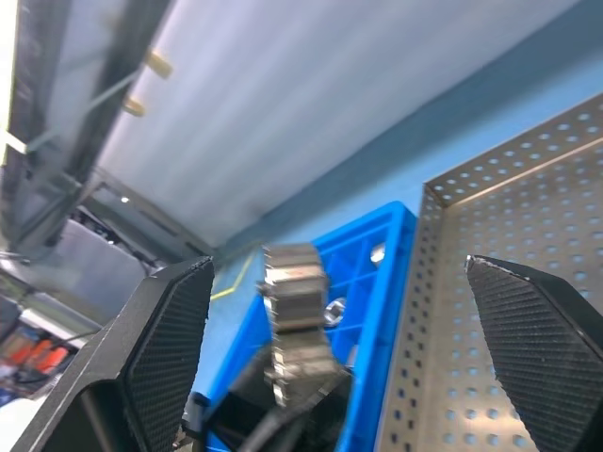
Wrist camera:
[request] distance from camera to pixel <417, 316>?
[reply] ~31.2 cm.
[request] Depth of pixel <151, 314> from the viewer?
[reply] ~6.9 cm.
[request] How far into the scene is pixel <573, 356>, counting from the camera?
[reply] ~6.6 cm.
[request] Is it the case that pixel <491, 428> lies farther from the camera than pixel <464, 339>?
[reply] Nope.
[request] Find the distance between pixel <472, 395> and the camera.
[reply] ~25.9 cm.
